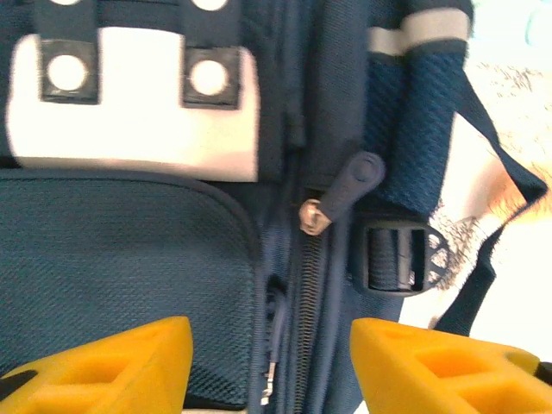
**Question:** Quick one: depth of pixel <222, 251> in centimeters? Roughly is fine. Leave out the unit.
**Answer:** 13

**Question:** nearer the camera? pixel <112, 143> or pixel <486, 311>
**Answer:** pixel <112, 143>

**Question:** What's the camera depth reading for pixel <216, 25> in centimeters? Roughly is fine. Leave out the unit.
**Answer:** 13

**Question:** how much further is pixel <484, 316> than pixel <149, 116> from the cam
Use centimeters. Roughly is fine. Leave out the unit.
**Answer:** 6

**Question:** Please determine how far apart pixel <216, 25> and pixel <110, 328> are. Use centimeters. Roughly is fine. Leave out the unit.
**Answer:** 13

